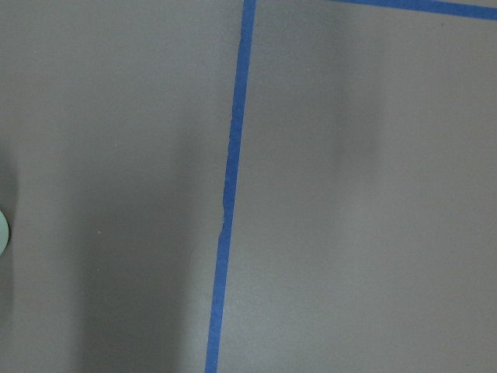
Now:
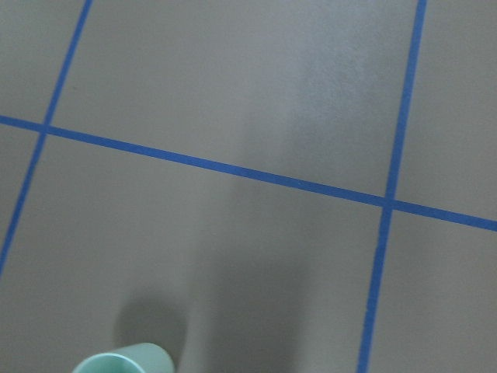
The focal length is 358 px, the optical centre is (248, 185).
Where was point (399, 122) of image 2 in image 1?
out of view
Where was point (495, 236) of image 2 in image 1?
[377, 12]
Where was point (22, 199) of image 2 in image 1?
out of view
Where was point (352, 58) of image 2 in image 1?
out of view
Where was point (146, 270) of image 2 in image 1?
out of view
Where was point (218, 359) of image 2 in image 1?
[67, 203]
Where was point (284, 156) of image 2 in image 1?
out of view
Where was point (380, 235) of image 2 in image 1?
[245, 28]
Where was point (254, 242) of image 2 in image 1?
[89, 57]
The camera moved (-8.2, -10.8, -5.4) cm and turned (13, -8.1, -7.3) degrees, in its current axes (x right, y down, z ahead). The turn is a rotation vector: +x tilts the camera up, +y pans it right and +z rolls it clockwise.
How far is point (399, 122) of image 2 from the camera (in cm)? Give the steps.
Same point in image 1: out of view, so can't triangulate
Depth ≈ 38.3 cm
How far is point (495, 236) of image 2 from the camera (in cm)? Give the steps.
Same point in image 1: (377, 12)
Lens distortion: small
With the camera's turn undone = (377, 12) rotated by (-13, 8.1, 7.3) degrees = (441, 116)
Disparity in y = 116 − 236 = -120 px
Pixels from centre = 116 − 185 = -69 px
Depth = (focal length × move down − pixels from centre × move ahead) ÷ disparity = (358 × (-10.8) − (-69) × (-5.4)) ÷ (-120) = (-3866.4 − 372.6) ÷ (-120) = -4239 ÷ (-120) = 35.3 cm
